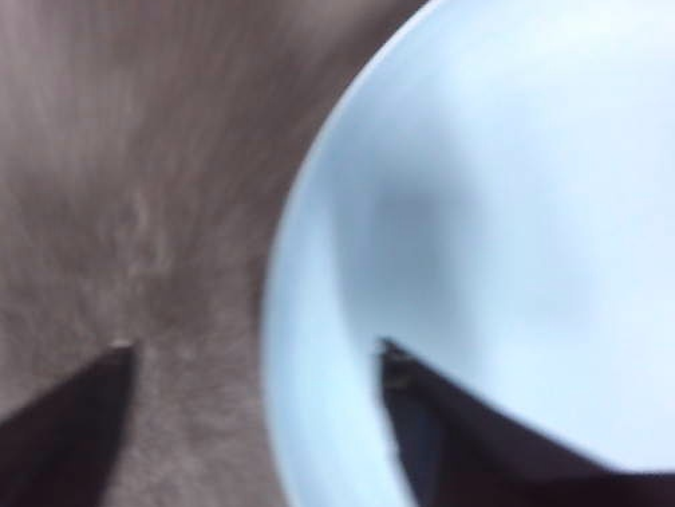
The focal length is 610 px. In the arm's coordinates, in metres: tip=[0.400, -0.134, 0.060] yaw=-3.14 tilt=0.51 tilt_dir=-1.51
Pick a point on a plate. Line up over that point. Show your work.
Plate: pixel (501, 223)
Spot straight below the gripper: (260, 355)
Error right in the picture ≈ 0.068 m
Error up in the picture ≈ 0.035 m
Picture right, in the arm's axes = (cos(yaw), sin(yaw)) = (cos(-3.14), sin(-3.14)) = (-1.000, -0.002)
Picture up, in the arm's axes = (-sin(yaw), cos(yaw)) = (0.002, -1.000)
Move = error right × picture right + error up × picture up = 0.068 × (-1.000, -0.002) + 0.035 × (0.002, -1.000) = (-0.068, -0.035) m
New position = tip + move = (0.400, -0.134) + (-0.068, -0.035) = (0.332, -0.169) m
Distance to move = √((-0.068)² + (-0.035)²) = 0.076 m
Lined up already (within 0.02 m)? 0.076 ≥ 0.02, so no
